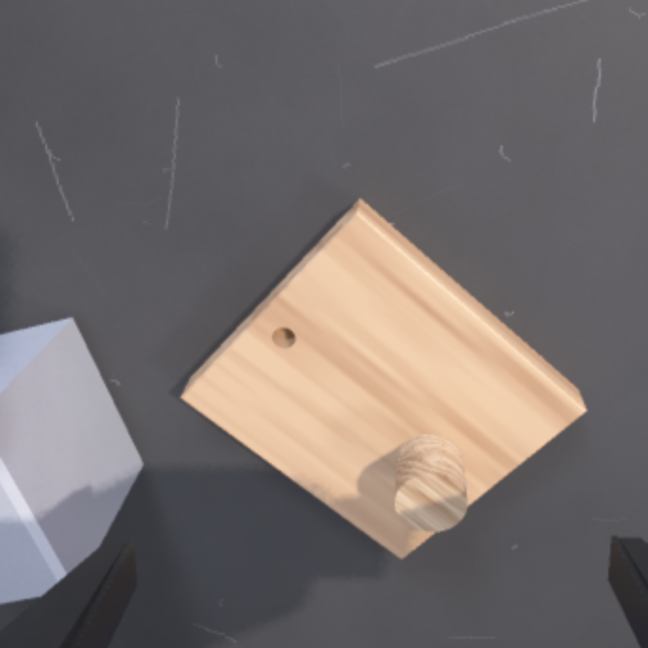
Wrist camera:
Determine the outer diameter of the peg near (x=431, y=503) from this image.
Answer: Approximately 1.6 cm.
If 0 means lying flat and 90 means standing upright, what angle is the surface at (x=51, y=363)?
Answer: Approximately 90°.
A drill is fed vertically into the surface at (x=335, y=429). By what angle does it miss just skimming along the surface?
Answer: Approximately 90°.
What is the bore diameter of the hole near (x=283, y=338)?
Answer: Approximately 0.5 cm.
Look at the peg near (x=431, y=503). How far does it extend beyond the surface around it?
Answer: Approximately 1.5 cm.
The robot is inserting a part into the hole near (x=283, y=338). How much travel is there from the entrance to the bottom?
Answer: Approximately 0.5 cm.
